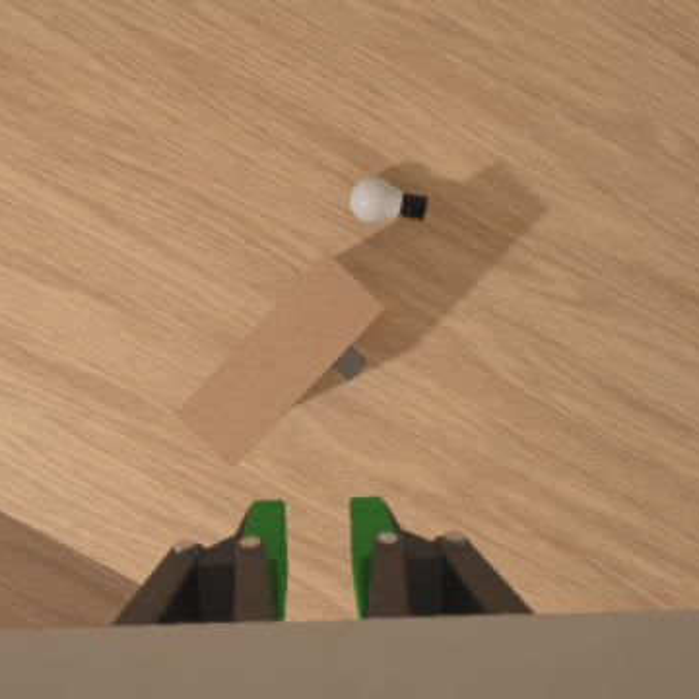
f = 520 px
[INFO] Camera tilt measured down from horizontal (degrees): 83
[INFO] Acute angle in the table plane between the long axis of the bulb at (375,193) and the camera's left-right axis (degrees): 10
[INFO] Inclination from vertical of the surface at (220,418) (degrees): 90
